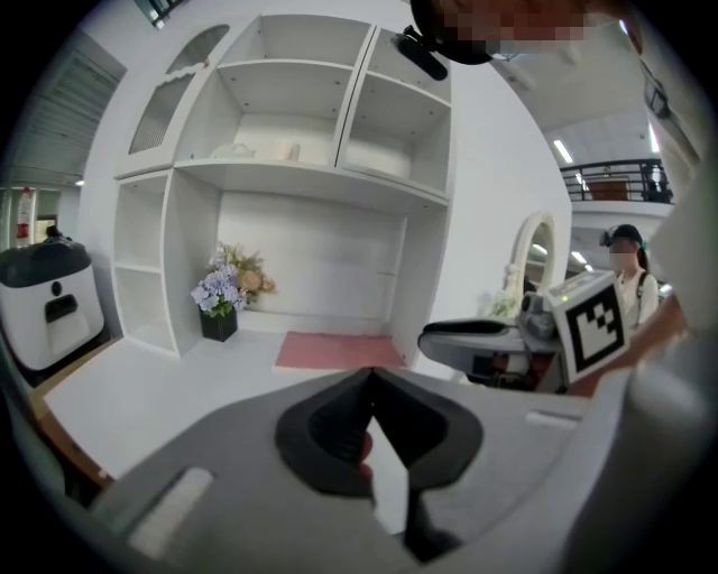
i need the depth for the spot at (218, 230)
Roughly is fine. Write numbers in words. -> Forty-seven centimetres
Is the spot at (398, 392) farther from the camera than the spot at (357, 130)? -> Nope
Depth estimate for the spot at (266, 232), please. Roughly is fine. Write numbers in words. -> Fifty-two centimetres
